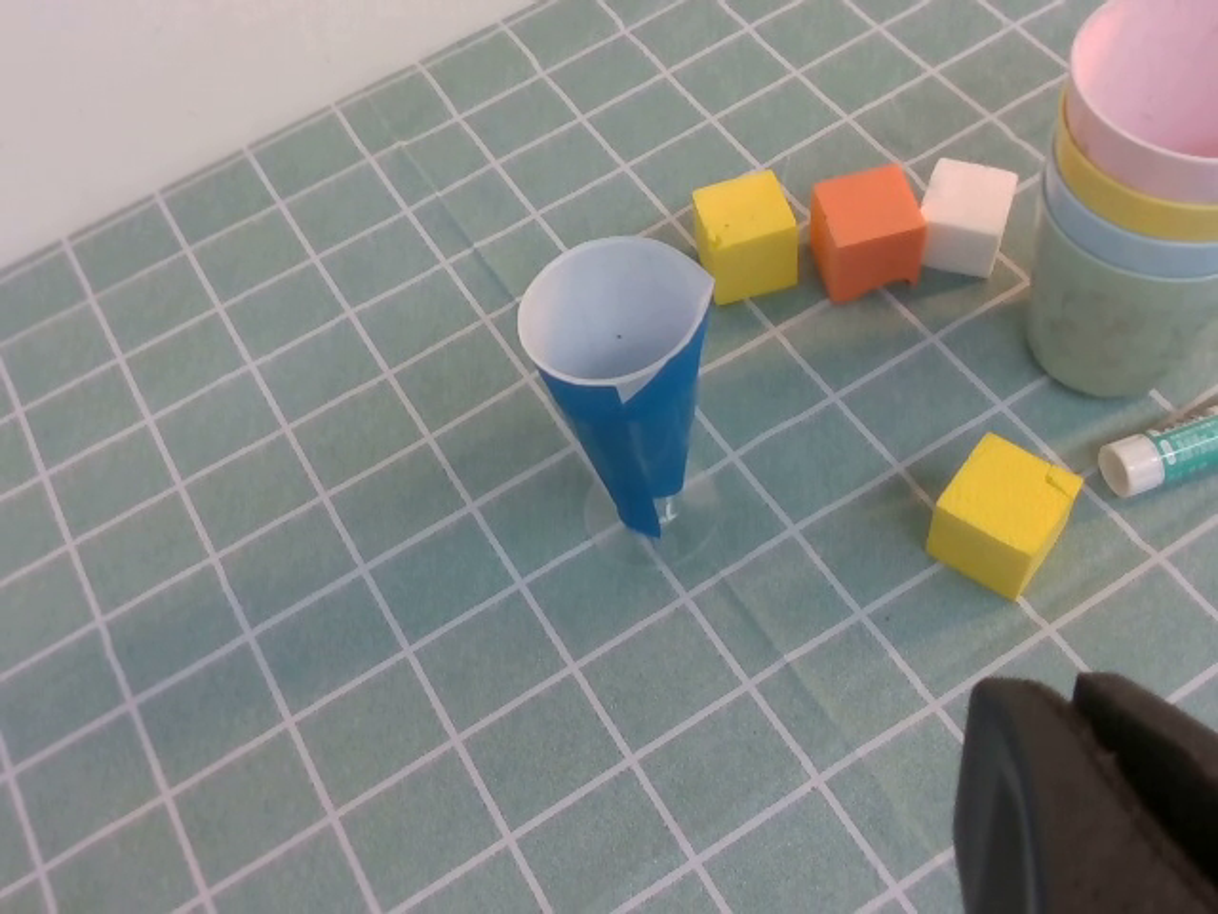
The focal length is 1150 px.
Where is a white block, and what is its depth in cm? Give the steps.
Pixel: (969, 214)
Edge pixels: (951, 274), (976, 164)
Size in pixels = sqrt((976 - 951)^2 + (274 - 164)^2) = 113 px
True size ≈ 4.4 cm
Distance = focal length * true size / size in pixels = 1150 * 4.4 / 113 = 44.8 cm
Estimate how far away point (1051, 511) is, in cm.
38.1
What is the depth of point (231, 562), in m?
0.45
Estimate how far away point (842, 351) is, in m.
0.47
